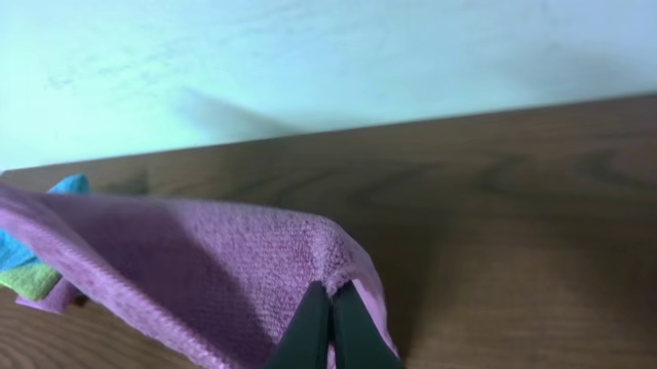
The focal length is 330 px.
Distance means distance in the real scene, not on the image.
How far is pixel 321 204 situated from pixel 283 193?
0.059 m

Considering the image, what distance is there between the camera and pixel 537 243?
0.284m

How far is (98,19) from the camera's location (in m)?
0.418

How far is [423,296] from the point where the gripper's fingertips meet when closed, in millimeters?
231

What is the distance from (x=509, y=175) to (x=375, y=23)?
20.3cm

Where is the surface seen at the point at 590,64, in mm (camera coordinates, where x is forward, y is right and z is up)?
(316, 255, 114)

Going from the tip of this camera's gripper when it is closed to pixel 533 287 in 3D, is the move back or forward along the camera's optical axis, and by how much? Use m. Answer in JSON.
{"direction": "forward", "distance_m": 0.174}

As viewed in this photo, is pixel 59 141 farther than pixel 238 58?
Yes

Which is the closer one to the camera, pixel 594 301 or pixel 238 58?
pixel 594 301

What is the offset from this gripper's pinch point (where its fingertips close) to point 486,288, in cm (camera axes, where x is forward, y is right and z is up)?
(18.7, 13.7, -5.5)

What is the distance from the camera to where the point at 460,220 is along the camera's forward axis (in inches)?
12.58

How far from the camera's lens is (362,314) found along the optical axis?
0.071m

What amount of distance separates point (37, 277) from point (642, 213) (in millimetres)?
661

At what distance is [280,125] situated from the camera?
48.5 centimetres

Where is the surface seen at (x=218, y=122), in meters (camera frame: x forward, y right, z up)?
(0.515, -0.166, 0.094)

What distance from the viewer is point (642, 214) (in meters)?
0.266

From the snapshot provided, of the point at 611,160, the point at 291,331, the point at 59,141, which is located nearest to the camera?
the point at 291,331

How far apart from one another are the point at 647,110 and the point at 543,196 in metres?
0.127

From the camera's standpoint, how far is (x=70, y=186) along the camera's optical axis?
0.466 metres

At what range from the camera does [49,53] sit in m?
0.491

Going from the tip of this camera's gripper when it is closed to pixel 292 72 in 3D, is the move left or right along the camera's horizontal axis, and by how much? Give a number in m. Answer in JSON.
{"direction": "left", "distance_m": 0.041}

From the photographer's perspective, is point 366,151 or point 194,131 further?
point 194,131

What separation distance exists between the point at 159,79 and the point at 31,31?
0.603 ft

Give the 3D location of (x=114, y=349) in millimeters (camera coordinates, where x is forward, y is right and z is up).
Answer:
(398, -255, -201)

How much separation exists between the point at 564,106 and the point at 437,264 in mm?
213

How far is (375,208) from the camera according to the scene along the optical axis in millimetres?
362

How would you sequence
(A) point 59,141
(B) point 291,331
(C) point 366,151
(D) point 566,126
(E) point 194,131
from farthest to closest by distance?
(A) point 59,141 > (E) point 194,131 > (C) point 366,151 > (D) point 566,126 > (B) point 291,331
